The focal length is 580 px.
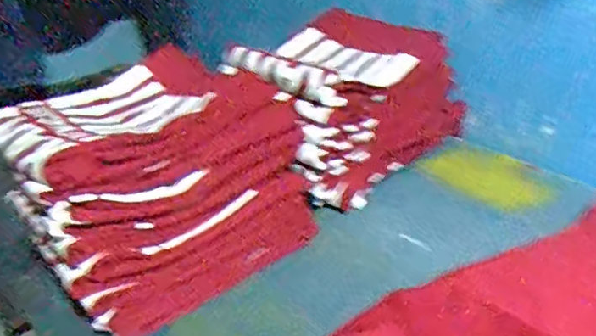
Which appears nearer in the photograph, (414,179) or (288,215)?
(288,215)

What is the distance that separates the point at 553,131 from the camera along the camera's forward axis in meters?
0.853

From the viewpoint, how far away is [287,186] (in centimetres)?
72.0

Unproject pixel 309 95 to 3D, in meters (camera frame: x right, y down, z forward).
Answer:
(0.014, -0.093, 0.736)

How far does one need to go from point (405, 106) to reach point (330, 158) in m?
0.143

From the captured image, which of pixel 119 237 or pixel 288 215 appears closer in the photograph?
pixel 119 237

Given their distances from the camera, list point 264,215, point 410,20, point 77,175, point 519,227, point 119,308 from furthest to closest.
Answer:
point 410,20 → point 519,227 → point 264,215 → point 119,308 → point 77,175

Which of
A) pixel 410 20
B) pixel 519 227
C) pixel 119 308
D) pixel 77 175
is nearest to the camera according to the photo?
pixel 77 175

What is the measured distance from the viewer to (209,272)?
677 millimetres

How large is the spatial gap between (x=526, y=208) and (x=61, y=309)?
1.996 ft

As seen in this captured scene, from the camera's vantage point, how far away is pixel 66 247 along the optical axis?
575 millimetres

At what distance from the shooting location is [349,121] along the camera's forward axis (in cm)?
76.1

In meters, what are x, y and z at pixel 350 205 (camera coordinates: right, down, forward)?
(0.074, 0.053, 0.808)

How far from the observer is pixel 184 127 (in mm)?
625

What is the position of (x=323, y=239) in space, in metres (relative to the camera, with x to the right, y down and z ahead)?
(0.033, 0.094, 0.754)

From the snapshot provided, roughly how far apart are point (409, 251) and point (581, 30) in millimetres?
398

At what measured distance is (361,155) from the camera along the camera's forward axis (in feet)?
2.590

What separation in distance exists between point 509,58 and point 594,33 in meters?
0.123

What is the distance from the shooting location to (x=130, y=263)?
60.9 centimetres

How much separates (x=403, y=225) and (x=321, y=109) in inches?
8.39

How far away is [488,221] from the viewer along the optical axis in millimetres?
807

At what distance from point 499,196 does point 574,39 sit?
249 mm

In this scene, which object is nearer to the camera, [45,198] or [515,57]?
[45,198]
